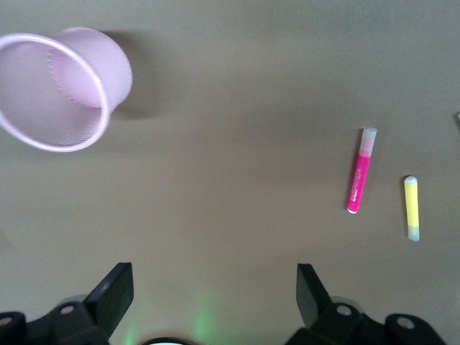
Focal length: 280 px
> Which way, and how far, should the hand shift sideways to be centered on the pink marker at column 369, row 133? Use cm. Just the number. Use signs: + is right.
17.9
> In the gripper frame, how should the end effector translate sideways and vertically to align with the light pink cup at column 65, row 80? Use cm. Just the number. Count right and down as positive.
(-16.4, -15.0)
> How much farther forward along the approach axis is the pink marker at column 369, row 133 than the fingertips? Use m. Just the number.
0.185
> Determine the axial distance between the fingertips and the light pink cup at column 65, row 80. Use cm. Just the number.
13.8
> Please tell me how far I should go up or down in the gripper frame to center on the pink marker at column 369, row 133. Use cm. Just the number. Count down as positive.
-9.8
